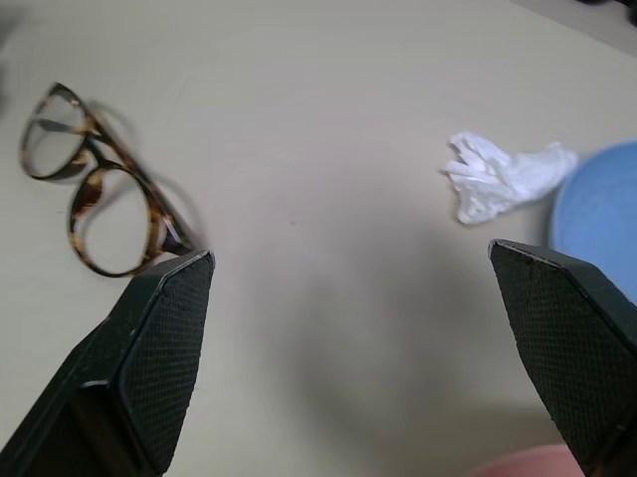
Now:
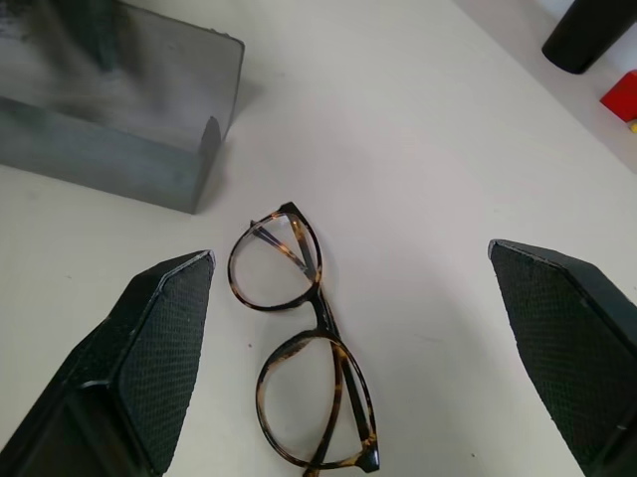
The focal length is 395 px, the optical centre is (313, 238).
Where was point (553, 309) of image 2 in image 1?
on the gripper
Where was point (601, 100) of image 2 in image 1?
out of view
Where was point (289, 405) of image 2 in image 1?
[106, 242]
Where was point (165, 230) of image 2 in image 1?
out of view
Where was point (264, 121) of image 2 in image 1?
[35, 37]
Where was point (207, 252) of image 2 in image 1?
on the gripper
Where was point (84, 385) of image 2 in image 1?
on the gripper
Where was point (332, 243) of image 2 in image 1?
[127, 114]
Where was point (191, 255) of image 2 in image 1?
on the gripper
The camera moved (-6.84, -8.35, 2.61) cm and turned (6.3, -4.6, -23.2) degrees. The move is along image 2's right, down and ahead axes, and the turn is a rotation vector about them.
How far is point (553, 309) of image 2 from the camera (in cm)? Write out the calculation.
Match in image 1: it moves with the camera, so can't triangulate
Depth ≈ 7.6 cm
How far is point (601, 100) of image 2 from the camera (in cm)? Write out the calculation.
Match in image 1: out of view, so can't triangulate
Depth ≈ 45.0 cm
